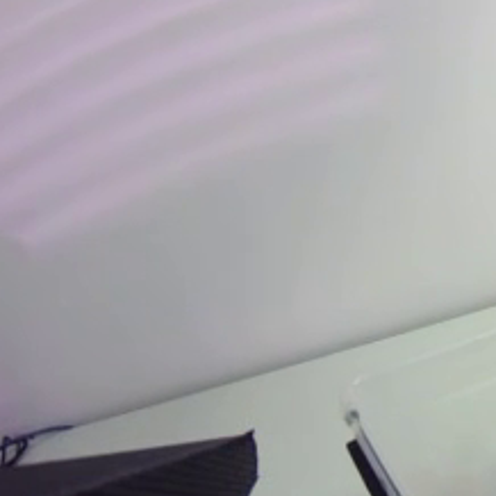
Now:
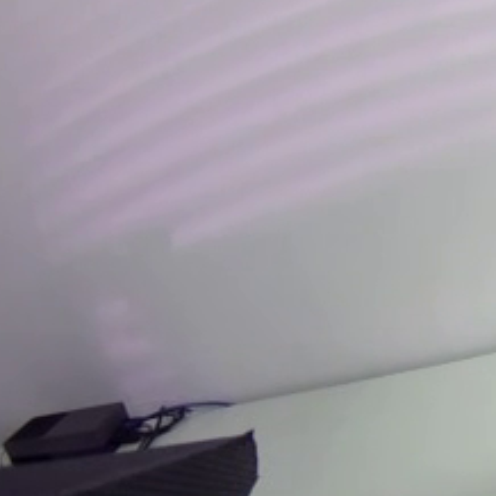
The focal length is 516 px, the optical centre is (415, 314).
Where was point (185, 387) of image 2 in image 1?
[28, 413]
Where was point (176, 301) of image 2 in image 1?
[4, 321]
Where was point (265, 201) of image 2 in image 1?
[83, 206]
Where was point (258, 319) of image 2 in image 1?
[88, 334]
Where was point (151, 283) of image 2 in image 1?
out of view
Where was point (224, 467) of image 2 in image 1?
on the gripper
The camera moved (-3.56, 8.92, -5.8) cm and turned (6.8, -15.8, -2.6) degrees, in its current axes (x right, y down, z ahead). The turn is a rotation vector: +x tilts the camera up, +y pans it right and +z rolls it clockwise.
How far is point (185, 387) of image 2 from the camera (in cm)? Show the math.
In image 1: (28, 413)
Lens distortion: too large to triangulate
Estimated depth ≈ 85.1 cm
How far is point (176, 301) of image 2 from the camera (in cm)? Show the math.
In image 1: (4, 321)
Lens distortion: too large to triangulate
Estimated depth ≈ 80.7 cm
